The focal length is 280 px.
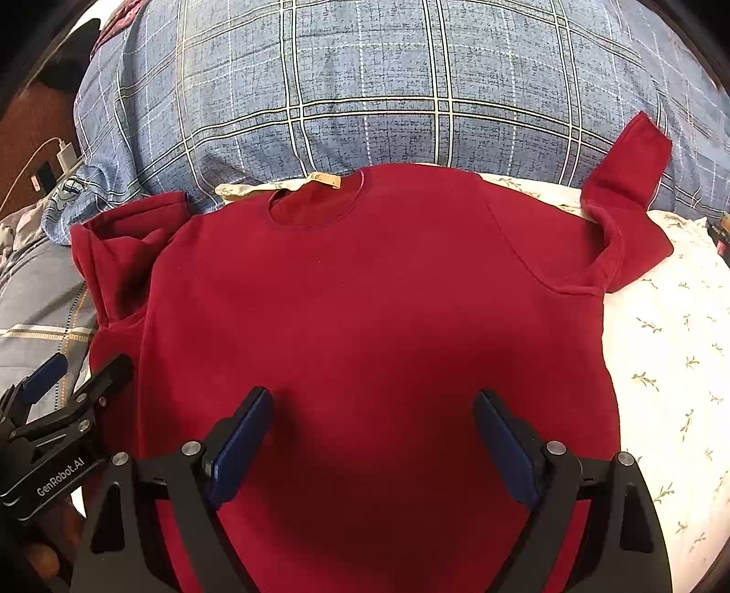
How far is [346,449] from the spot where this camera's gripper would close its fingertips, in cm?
3.2

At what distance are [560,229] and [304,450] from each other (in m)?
0.230

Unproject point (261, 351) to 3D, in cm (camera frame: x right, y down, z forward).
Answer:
(-5.9, 2.1, 14.1)

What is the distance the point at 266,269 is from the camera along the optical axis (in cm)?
17.6

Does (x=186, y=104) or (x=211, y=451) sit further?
(x=186, y=104)

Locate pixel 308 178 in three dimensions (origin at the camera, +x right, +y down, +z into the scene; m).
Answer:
(-0.062, -0.130, 0.247)

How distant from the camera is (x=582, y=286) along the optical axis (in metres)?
0.128

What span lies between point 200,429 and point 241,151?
280 mm

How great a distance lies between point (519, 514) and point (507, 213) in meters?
0.199

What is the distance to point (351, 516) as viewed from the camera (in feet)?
0.305

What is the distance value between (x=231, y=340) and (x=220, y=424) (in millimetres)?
75

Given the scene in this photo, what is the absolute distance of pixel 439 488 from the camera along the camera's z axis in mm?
96

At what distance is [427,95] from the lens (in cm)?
20.6

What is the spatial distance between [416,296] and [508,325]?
0.053m

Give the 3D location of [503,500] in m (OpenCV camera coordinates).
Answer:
(0.056, 0.080, 0.088)

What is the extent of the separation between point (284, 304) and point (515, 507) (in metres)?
0.159

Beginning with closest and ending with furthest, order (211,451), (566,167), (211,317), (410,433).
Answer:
1. (211,451)
2. (410,433)
3. (211,317)
4. (566,167)

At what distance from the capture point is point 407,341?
137 mm

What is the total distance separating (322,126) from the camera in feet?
0.755

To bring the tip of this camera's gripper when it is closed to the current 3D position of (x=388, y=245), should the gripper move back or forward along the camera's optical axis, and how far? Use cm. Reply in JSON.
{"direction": "forward", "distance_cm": 4.9}

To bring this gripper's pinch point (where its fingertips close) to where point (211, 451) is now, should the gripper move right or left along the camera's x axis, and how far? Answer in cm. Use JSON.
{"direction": "left", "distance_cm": 4.9}

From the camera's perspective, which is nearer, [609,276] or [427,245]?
[609,276]

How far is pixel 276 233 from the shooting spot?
203mm

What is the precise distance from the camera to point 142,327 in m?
0.158

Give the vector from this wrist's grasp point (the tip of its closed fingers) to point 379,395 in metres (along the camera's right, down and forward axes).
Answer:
(0.002, 0.001, -0.007)

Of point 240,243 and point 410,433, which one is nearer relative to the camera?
point 410,433

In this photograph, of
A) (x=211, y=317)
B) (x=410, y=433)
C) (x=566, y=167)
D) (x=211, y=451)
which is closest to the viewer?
(x=211, y=451)
